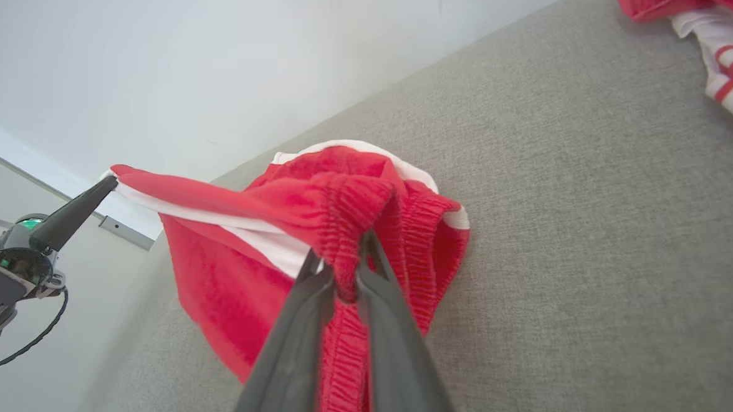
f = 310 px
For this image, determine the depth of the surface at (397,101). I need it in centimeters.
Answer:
27.0 centimetres
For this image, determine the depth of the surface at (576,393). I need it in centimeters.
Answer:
10.5 centimetres
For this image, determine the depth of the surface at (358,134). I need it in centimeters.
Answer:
27.3 centimetres
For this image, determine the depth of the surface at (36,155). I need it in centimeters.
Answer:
84.4 centimetres
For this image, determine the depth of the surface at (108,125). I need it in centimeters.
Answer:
68.3 centimetres
